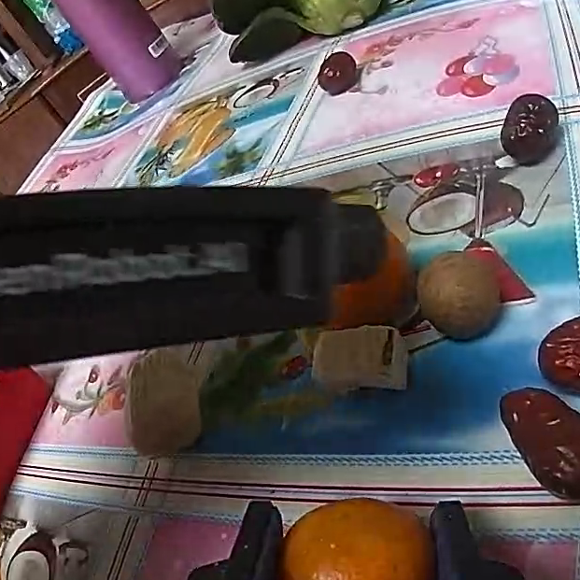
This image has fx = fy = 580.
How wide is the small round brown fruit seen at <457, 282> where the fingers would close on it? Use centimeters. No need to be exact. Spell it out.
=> two centimetres
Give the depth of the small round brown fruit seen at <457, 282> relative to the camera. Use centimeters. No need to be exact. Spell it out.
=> fifteen centimetres
